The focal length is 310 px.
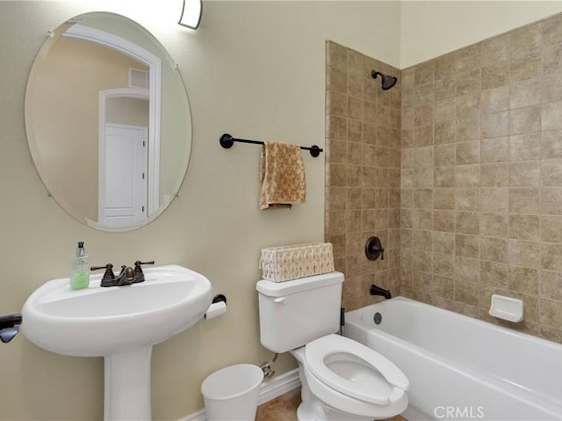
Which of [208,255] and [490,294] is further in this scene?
[490,294]

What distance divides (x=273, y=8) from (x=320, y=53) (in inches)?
15.2

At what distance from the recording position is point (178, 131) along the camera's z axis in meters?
1.47

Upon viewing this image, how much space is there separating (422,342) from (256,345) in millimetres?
1174

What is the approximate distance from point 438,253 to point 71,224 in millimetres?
2172

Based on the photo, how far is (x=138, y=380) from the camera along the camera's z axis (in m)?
1.20

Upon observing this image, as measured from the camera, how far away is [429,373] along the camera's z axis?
149cm

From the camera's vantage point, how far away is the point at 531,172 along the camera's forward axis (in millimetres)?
1728

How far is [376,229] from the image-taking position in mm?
2251

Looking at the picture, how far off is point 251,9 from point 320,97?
0.62m

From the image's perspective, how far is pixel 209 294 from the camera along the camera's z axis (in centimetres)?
118

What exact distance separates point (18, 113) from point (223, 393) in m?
1.52

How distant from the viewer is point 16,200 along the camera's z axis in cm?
115

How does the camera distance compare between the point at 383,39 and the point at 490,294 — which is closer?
the point at 490,294

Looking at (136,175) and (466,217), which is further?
(466,217)

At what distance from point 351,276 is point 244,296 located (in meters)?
0.79

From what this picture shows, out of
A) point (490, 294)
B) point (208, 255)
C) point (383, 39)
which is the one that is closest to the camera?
point (208, 255)

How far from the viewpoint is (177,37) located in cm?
145

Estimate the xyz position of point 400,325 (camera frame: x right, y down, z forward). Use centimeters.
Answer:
(87, 84, 224)

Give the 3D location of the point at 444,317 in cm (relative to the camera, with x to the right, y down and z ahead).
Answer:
(109, 71, 204)

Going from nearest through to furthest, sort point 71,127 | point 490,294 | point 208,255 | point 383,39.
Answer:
point 71,127
point 208,255
point 490,294
point 383,39

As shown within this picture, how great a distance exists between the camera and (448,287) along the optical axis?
6.99 feet

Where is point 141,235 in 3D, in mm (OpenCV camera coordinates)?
(-613, 109, 1389)
